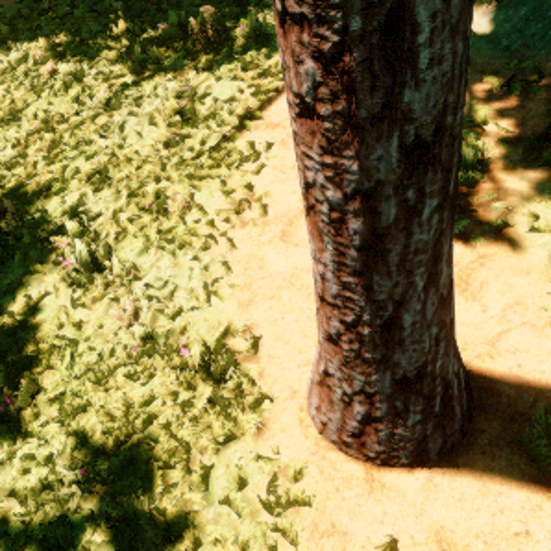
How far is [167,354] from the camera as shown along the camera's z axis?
6631 mm

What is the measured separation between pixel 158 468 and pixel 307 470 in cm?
140

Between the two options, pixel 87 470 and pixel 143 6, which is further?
pixel 143 6

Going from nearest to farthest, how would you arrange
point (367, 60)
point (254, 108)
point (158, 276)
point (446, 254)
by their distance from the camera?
1. point (367, 60)
2. point (446, 254)
3. point (158, 276)
4. point (254, 108)

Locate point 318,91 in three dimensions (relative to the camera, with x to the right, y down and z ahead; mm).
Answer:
(190, -871, 2756)

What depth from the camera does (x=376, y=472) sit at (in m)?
5.58

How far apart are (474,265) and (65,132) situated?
7.00 metres

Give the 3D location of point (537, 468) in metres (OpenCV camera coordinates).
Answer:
(2.00, 1.48, 5.36)

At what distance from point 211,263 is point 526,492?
393 cm

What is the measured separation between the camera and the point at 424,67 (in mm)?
2647

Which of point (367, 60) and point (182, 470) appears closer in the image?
point (367, 60)

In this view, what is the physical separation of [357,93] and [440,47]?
39 centimetres

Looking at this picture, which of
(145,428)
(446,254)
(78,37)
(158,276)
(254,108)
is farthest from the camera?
(78,37)

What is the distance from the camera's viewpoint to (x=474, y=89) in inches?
337

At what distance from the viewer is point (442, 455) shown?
216 inches

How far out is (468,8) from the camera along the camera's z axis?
2655mm

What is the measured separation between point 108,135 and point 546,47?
21.8ft

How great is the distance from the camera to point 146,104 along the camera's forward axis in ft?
32.4

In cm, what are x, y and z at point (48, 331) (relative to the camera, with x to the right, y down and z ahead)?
(-283, 69, 710)

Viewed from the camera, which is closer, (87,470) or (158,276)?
(87,470)

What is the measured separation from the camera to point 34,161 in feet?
30.9

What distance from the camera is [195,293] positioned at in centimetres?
714

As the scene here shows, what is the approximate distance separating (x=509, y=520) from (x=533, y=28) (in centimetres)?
670
